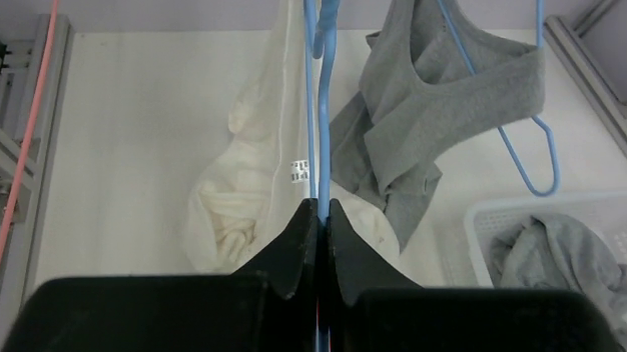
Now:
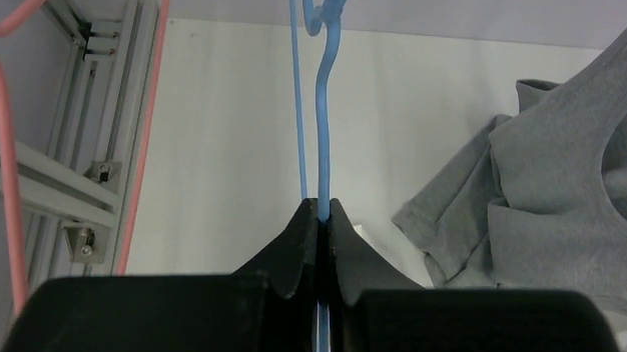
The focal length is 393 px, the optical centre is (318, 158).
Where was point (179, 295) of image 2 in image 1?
on the gripper
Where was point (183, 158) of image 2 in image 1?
[100, 138]
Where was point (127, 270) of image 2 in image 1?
[51, 235]
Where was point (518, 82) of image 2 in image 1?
[367, 38]
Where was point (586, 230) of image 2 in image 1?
[412, 105]
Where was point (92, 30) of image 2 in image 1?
[8, 49]
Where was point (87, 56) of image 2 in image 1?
[3, 70]
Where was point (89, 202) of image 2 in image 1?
[9, 158]
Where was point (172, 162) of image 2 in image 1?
[90, 142]
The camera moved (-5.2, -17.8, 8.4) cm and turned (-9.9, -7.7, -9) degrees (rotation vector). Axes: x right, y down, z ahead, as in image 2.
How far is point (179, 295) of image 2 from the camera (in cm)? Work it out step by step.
In image 1: it moves with the camera, so can't triangulate
Depth ≈ 3.3 cm
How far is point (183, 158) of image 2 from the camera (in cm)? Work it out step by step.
In image 1: (100, 138)
Lens distortion: small
Corrected for the turn = (100, 138) rotated by (9.9, 7.7, 9) degrees = (170, 43)
Shift in y = 43 − 158 = -115 px
Pixels from centre = 43 − 158 = -115 px
Depth = (focal length × move down − pixels from centre × move ahead) ÷ shift = (393 × (-17.8) − (-115) × 8.4) ÷ (-115) = (-6995.4 − (-966)) ÷ (-115) = -6029.4 ÷ (-115) = 52.4 cm
